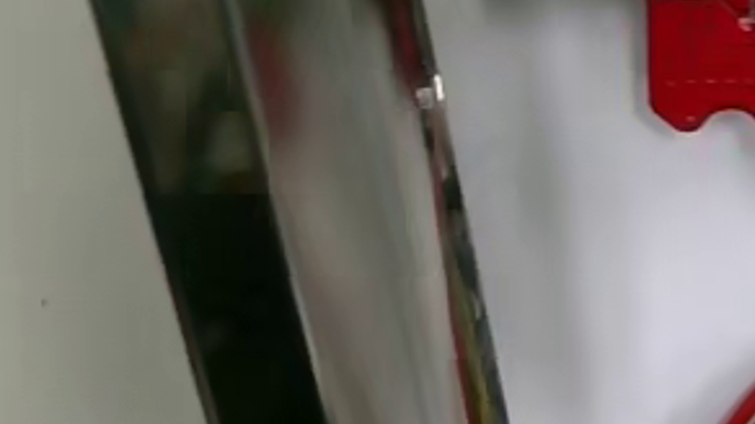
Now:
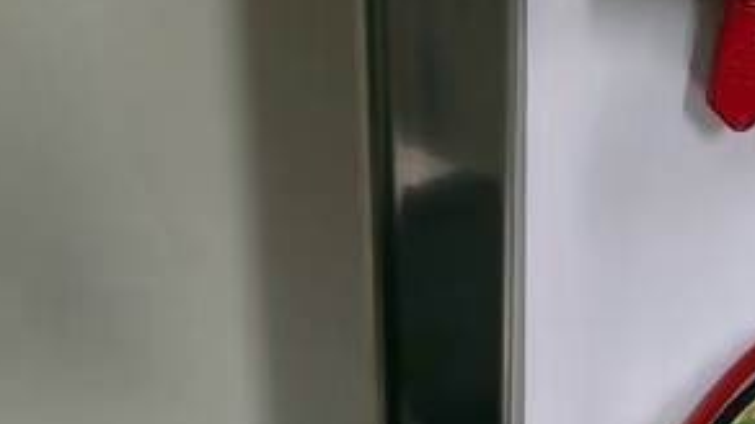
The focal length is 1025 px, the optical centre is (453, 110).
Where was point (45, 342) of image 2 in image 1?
out of view
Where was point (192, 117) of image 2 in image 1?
out of view
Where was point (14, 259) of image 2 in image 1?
out of view
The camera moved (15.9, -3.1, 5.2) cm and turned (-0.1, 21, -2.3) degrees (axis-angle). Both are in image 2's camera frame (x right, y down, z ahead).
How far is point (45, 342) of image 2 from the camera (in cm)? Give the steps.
In image 1: out of view, so can't triangulate
Estimated depth ~ 10.1 cm
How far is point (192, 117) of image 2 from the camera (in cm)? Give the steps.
In image 1: out of view, so can't triangulate
Estimated depth ~ 9.9 cm
